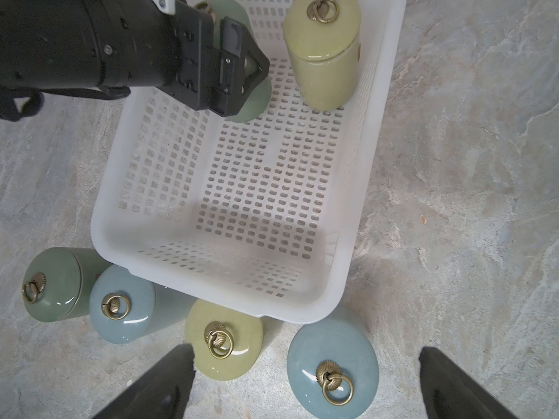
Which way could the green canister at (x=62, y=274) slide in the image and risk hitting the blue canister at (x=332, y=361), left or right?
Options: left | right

right

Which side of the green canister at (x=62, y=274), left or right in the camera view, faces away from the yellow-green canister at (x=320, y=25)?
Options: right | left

left

